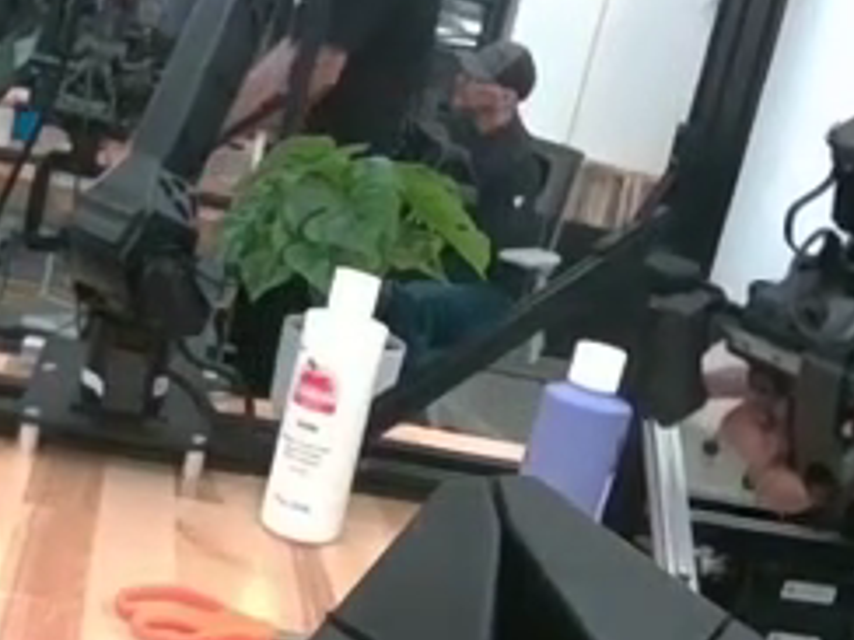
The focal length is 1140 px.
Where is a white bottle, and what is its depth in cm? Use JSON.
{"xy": [341, 337], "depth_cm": 65.6}
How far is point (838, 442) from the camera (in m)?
0.561
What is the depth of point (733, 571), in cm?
86.2
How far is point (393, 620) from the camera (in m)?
0.074
